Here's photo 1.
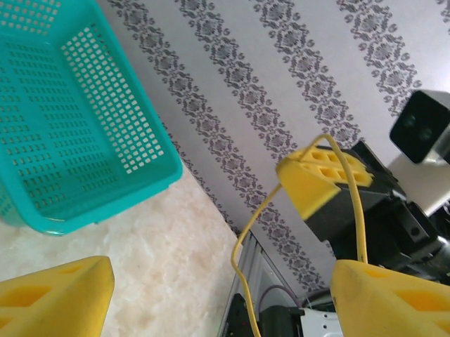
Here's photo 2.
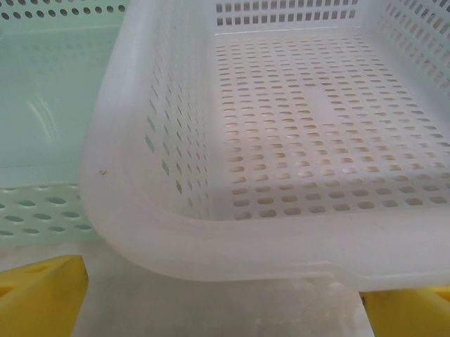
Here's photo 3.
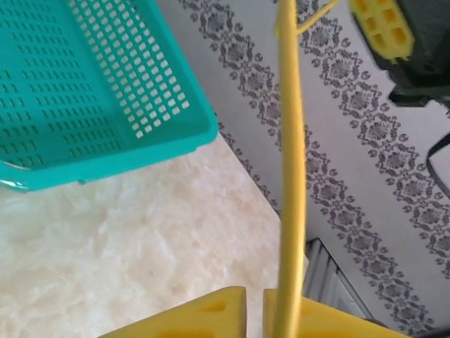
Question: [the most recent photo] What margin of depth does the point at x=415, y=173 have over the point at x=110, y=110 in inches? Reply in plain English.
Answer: Seen from the camera, the point at x=415, y=173 lies further off than the point at x=110, y=110 by about 6.1 in.

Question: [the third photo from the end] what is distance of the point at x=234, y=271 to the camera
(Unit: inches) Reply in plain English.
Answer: The estimated depth of the point at x=234, y=271 from the camera is 25.2 in.

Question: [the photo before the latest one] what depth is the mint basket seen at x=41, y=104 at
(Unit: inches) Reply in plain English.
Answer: The estimated depth of the mint basket seen at x=41, y=104 from the camera is 10.3 in.

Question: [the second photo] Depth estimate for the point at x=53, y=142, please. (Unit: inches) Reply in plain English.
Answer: The point at x=53, y=142 sits 9.0 in from the camera.

